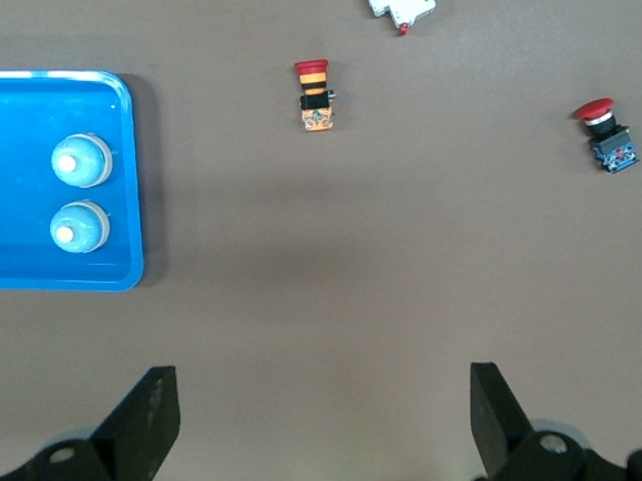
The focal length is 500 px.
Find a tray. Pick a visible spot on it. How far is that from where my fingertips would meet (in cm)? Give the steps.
Where the fingertips would meet: at (323, 373), depth ≈ 16.4 cm
Tray: at (7, 118), depth ≈ 60.4 cm
Forward = object depth − fingertip depth = 60.4 − 16.4 = 44.0 cm
Right of the fingertips ≈ -41.7 cm
Down from the fingertips ≈ -15.0 cm
Straight-line distance = √(forward² + right² + down²) = √(44.0² + (-41.7)² + (-15.0)²) = 62.4 cm
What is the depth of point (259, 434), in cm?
66.1
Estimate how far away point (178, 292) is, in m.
0.632
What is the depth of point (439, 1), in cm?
55.1
